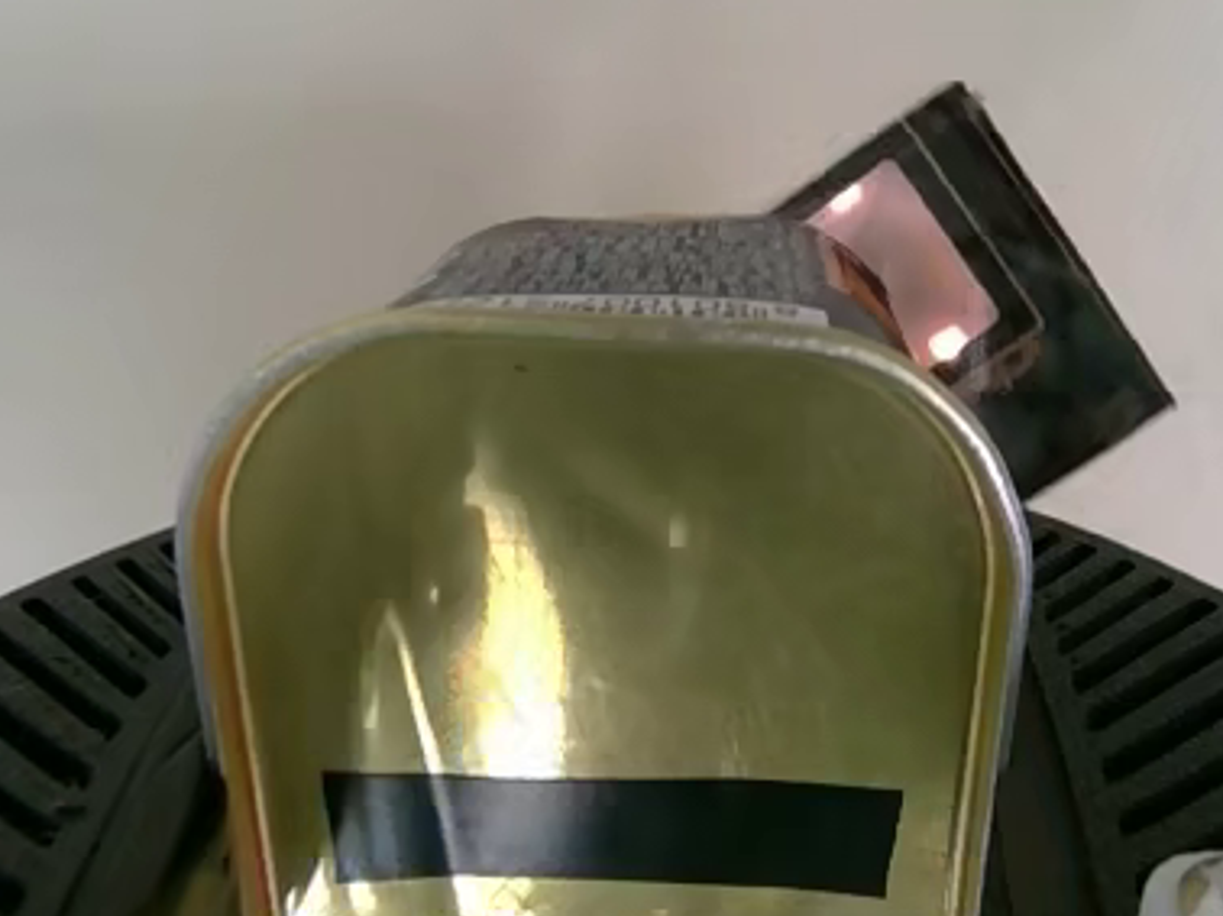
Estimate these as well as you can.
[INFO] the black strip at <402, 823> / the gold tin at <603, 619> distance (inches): 0.9
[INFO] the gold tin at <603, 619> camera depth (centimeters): 9.2
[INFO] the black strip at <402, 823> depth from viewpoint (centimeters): 9.5
